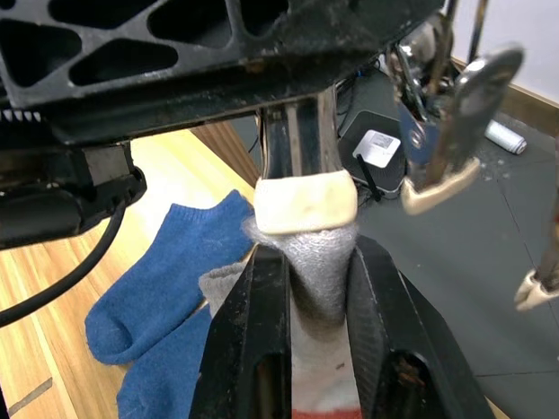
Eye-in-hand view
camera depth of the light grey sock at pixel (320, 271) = 3 in
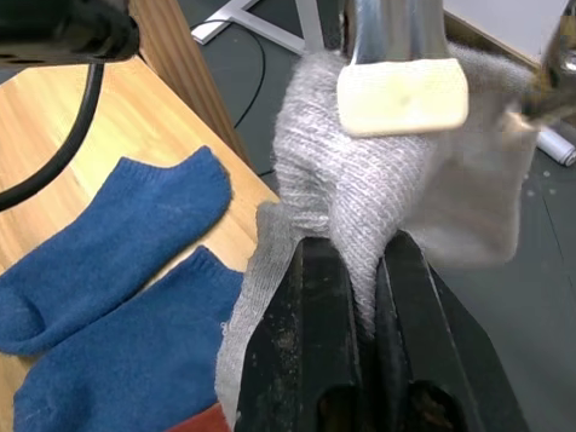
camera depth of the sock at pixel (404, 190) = 3 in
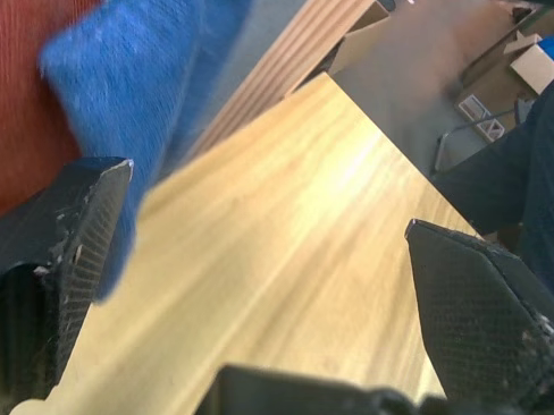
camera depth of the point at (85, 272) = 3 in
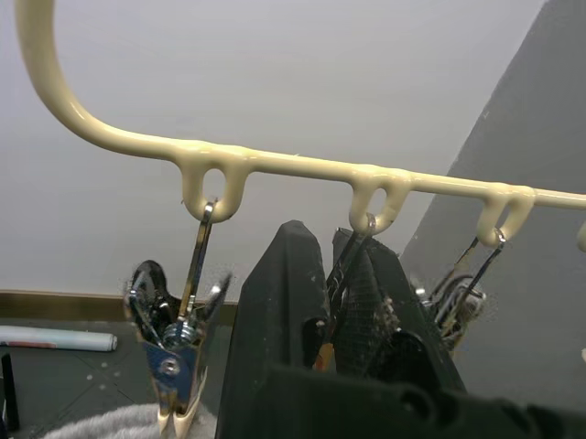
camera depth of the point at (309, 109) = 25 in
